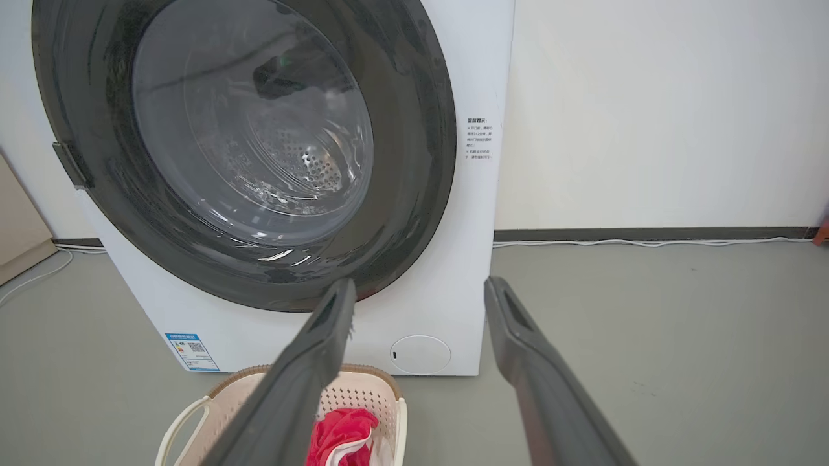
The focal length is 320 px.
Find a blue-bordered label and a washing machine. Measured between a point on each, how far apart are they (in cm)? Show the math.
Blue-bordered label: pixel (185, 342), depth ~ 60.1 cm
Washing machine: pixel (277, 128), depth ~ 41.5 cm
Offset across the image ~ 43.1 cm
Depth offset = 60.1 - 41.5 = 18.6 cm
Straight-line distance = sqrt(offset across the image**2 + depth offset**2) = sqrt(43.1**2 + 18.6**2) = 46.9 cm
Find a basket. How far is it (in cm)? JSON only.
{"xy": [364, 387], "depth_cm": 49.5}
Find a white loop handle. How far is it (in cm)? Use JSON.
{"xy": [203, 402], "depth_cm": 44.3}
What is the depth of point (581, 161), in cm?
84.7
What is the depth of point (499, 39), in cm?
32.8
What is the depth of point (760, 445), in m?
0.48
